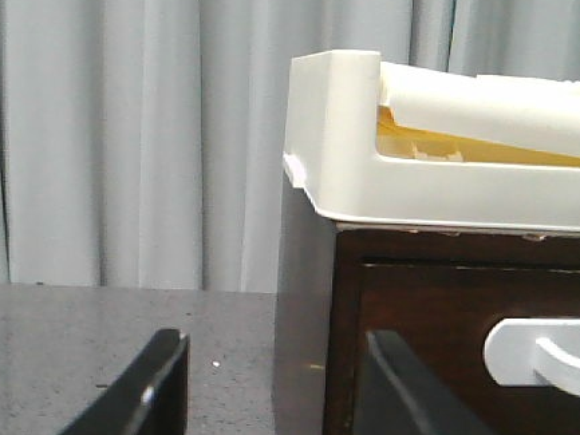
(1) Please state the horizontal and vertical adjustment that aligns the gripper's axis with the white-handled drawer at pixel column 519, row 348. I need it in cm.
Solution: right by 10.6 and down by 9.3
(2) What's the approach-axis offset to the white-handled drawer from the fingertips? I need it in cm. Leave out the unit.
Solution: 14.5
